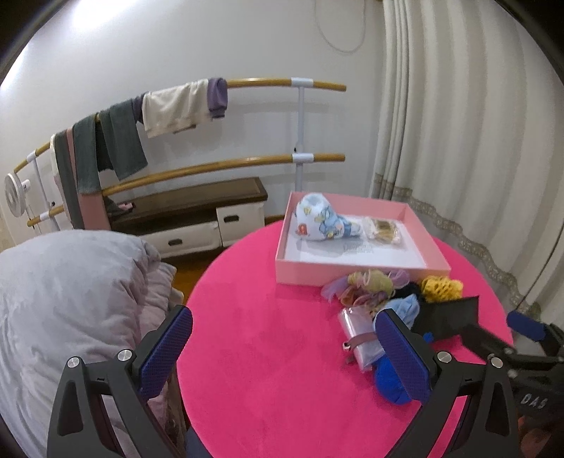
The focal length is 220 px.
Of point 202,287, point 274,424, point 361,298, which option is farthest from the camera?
point 202,287

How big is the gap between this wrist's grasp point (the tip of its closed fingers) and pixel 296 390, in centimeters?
17.9

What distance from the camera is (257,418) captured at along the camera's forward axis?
8.17 inches

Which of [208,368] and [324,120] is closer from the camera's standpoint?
[208,368]

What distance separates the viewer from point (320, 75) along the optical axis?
1.270 m

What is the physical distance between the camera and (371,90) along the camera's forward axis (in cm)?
140.7

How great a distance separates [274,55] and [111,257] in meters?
1.526

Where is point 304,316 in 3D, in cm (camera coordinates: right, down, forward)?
(3.7, 10.6, 32.6)

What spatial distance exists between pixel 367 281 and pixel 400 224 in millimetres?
299

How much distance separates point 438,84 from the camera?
0.808 metres

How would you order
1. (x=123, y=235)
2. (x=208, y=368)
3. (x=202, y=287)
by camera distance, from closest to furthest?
(x=208, y=368) < (x=202, y=287) < (x=123, y=235)

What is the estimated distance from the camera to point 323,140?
1.628 metres

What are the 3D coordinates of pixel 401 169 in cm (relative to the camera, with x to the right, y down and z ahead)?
(86.2, -54.0, 137.1)

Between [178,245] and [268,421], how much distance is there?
1.388 meters

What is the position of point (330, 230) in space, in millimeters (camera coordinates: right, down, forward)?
(101, -30, 447)

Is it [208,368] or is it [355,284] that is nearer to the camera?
[208,368]

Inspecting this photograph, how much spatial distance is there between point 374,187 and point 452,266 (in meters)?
1.481

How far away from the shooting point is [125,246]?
1.605 feet

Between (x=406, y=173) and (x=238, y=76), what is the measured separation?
4.410 ft

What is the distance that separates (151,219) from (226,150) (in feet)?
2.326

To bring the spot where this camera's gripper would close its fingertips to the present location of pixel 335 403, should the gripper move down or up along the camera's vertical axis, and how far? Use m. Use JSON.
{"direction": "down", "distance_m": 0.156}

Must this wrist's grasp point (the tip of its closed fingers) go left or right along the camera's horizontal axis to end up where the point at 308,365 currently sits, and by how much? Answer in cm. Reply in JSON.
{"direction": "right", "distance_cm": 3.7}

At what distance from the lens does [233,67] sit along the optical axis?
1.108m

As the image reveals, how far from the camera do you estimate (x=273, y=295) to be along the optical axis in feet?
1.180

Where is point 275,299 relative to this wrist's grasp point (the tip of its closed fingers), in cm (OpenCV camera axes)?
(-0.7, 5.1, 22.2)

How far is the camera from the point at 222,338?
29.8 centimetres

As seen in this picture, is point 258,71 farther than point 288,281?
Yes
